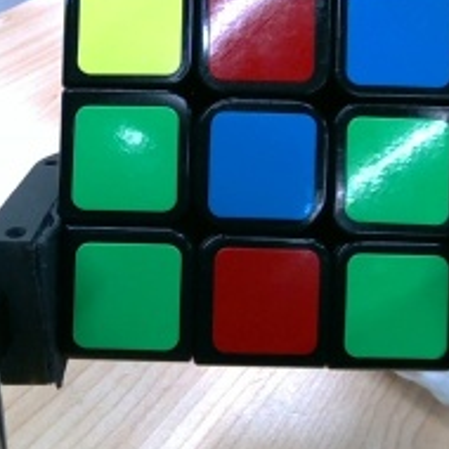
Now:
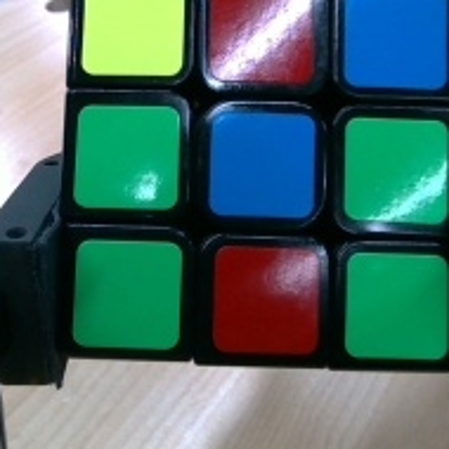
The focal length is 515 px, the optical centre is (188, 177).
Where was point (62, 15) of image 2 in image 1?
hidden
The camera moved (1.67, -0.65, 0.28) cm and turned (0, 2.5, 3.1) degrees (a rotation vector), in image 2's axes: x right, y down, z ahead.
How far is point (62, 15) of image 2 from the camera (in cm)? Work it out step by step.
Match in image 1: hidden, so can't triangulate
Estimated depth ~ 44.6 cm
